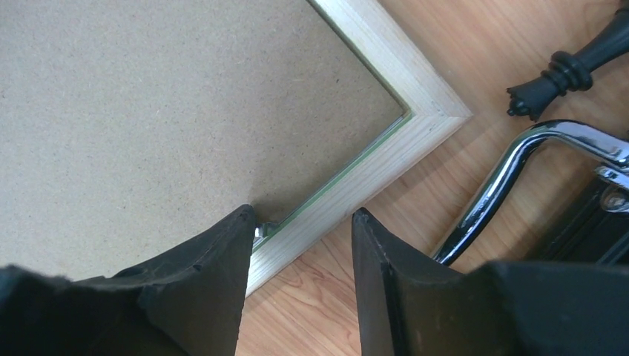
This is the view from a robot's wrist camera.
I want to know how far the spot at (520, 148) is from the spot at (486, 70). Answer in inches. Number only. 1.4
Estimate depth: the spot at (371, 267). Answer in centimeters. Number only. 8.7
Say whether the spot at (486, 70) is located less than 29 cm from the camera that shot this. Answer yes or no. yes
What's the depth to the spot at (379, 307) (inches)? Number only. 3.1
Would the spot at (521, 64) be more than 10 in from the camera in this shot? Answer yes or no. no
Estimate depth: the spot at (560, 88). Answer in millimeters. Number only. 112
